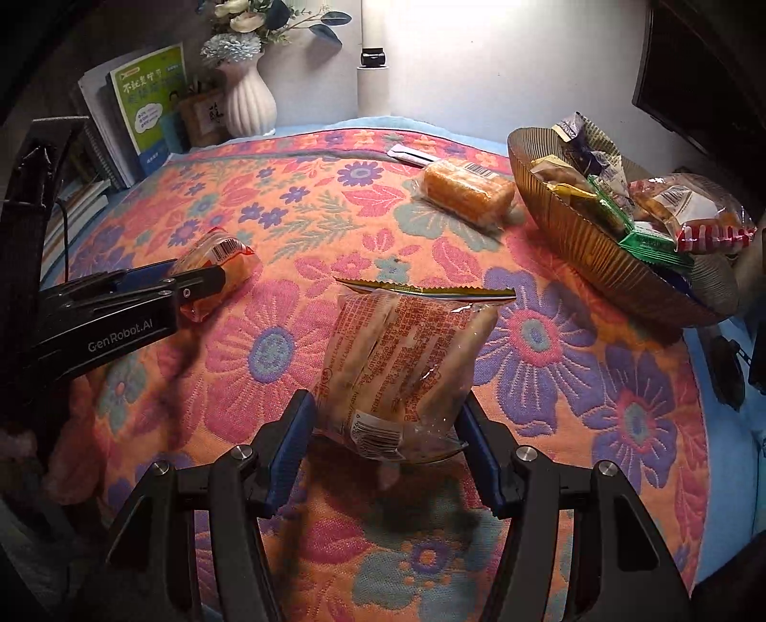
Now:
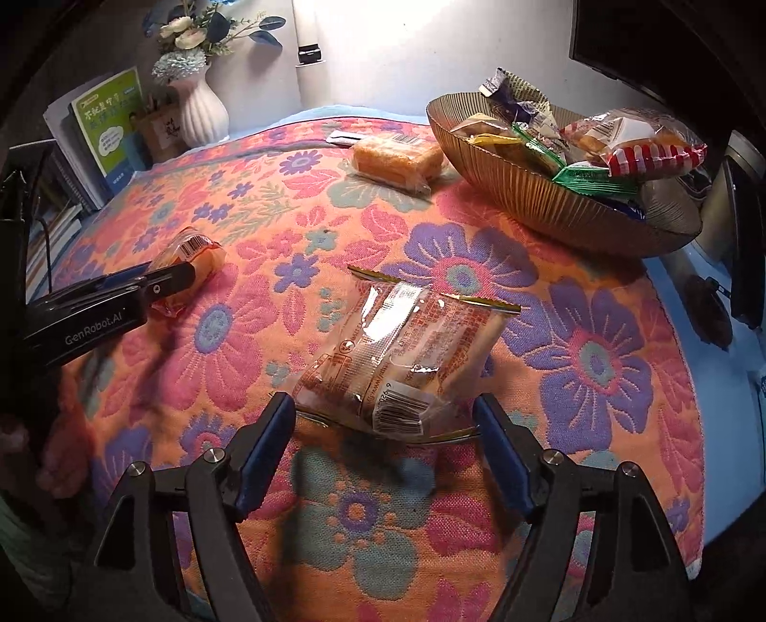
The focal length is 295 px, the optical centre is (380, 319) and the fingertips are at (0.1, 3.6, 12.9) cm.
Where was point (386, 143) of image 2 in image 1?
[459, 172]
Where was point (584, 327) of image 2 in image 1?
[629, 388]
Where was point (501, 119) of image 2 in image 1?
[574, 166]
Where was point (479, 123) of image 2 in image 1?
[557, 169]
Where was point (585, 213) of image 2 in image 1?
[642, 278]
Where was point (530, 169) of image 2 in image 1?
[599, 226]
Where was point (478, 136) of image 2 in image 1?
[557, 184]
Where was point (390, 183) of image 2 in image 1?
[460, 215]
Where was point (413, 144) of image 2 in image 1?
[487, 177]
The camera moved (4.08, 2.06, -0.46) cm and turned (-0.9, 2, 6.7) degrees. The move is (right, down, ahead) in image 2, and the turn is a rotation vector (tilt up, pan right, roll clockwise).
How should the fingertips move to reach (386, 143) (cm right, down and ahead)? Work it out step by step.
Same point in image 1: (459, 172)
Lens distortion: too large to triangulate
Estimated depth: about 23.5 cm
Right of the camera: about 0.5 cm
Down from the camera: about -16.1 cm
From the fingertips = (right, down, depth) - fingertips = (0.5, -16.1, 23.5) - (0.1, 3.6, 12.9) = (0.4, -19.7, 10.6) cm
Between the fingers? no
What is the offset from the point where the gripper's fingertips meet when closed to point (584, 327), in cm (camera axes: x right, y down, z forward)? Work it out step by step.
Same point in image 1: (629, 388)
Lens distortion: too large to triangulate
Estimated depth: about 15.3 cm
Right of the camera: about 12.8 cm
Down from the camera: about 0.5 cm
From the fingertips = (right, down, depth) - fingertips = (12.8, 0.5, 15.3) - (0.1, 3.6, 12.9) = (12.7, -3.1, 2.4) cm
Between the fingers? no
